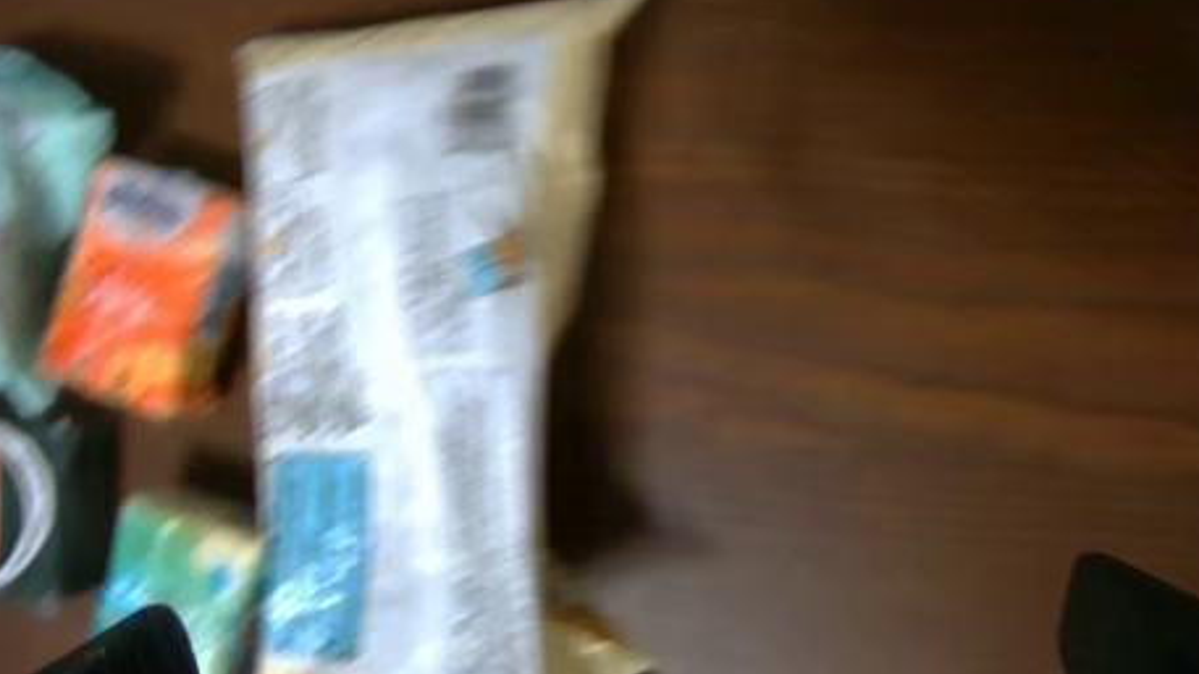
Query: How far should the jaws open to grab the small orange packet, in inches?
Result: 2.1
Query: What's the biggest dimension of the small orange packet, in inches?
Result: 3.0
